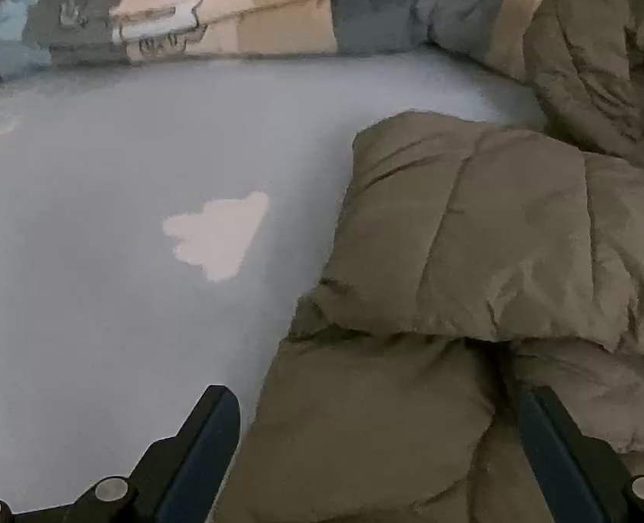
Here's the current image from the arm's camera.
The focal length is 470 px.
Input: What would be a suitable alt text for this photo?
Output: A robot gripper's view of a puffy olive-brown quilted item on a pale blue sheet, with a patterned fabric along the top.
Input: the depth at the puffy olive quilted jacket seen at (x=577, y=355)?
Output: From the lens, the puffy olive quilted jacket seen at (x=577, y=355) is about 0.172 meters away.
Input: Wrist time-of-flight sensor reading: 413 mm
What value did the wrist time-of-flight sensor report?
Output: The wrist time-of-flight sensor reported 413 mm.
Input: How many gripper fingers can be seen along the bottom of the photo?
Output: Two gripper fingers can be seen.
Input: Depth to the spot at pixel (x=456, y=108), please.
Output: From the lens, the spot at pixel (x=456, y=108) is about 0.431 meters away.
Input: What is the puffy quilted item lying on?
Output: A pale blue sheet
